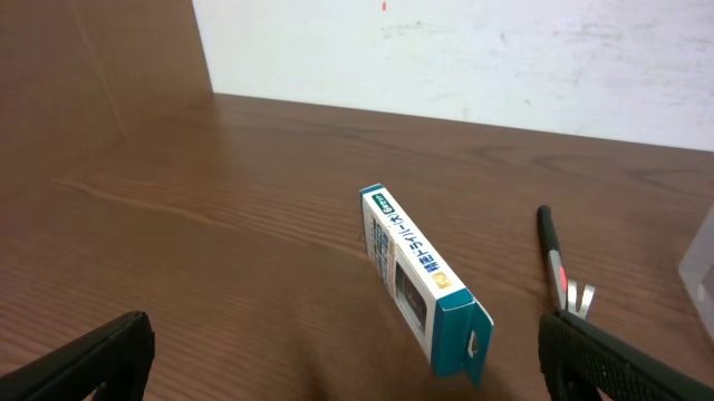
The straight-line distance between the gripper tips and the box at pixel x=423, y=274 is 137 mm.
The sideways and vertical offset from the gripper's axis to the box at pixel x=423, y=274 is 40 mm right and 68 mm down.
